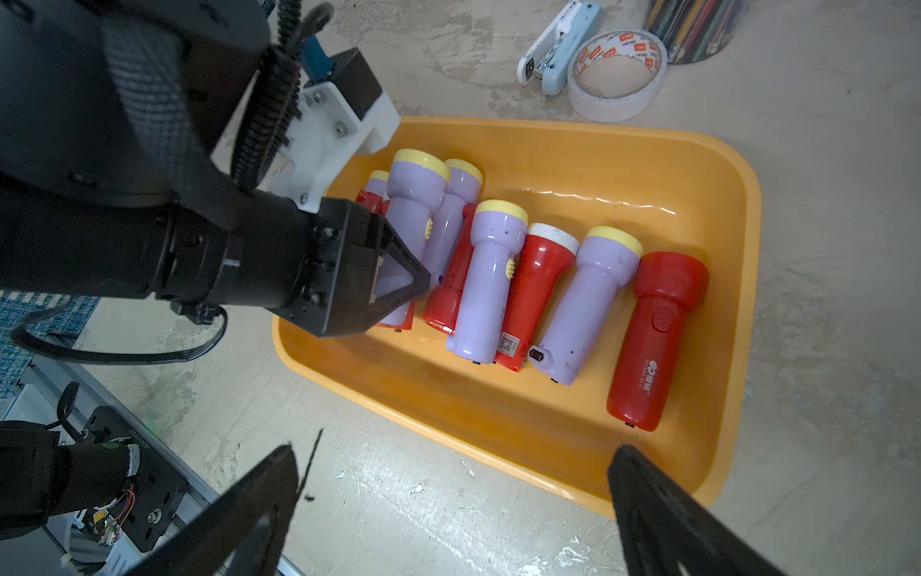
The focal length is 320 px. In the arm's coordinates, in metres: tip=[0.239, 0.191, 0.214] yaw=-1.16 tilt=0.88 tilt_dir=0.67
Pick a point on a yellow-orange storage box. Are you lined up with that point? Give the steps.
Yellow-orange storage box: pixel (499, 449)
Going straight down, the gripper lands at: (523, 440)
Offset right in the picture ~ -0.014 m
Offset up in the picture ~ -0.004 m
Picture right, in the arm's axes = (cos(yaw), sin(yaw)) = (cos(-1.16), sin(-1.16)) = (0.399, -0.917)
Picture up, in the arm's axes = (-sin(yaw), cos(yaw)) = (0.917, 0.399)
Move = offset right * picture right + offset up * picture up = -0.014 * (0.399, -0.917) + (-0.004) * (0.917, 0.399) = (-0.009, 0.011) m
Target = tip + move = (0.239, 0.191) + (-0.009, 0.011) = (0.230, 0.202) m
Length of the move = sqrt((-0.009)**2 + 0.011**2) = 0.014 m
Lined up (within 0.02 m)? 0.014 < 0.02, so yes
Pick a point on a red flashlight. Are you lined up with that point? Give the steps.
Red flashlight: pixel (657, 338)
Going straight down, the gripper lands at: (523, 440)
Offset right in the picture ~ 0.102 m
Offset up in the picture ~ 0.066 m
Picture right, in the arm's axes = (cos(yaw), sin(yaw)) = (cos(-1.16), sin(-1.16)) = (0.399, -0.917)
Picture up, in the arm's axes = (-sin(yaw), cos(yaw)) = (0.917, 0.399)
Move = offset right * picture right + offset up * picture up = 0.102 * (0.399, -0.917) + 0.066 * (0.917, 0.399) = (0.101, -0.067) m
Target = tip + move = (0.239, 0.191) + (0.101, -0.067) = (0.340, 0.124) m
Length of the move = sqrt(0.101**2 + (-0.067)**2) = 0.121 m
Lined up (within 0.02 m)? 0.121 >= 0.02, so no
